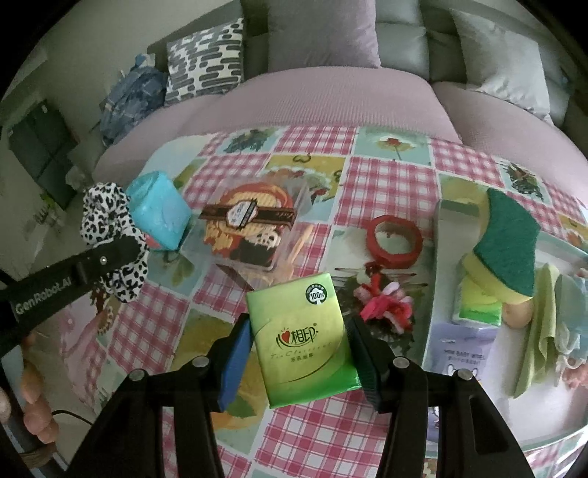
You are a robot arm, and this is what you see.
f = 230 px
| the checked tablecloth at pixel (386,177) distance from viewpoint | 25.9 cm |
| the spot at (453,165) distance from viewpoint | 24.8 cm |
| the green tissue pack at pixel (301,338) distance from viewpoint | 10.3 cm |
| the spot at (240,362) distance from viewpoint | 8.8 cm |
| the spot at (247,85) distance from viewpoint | 61.2 cm |
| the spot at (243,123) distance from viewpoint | 43.3 cm |
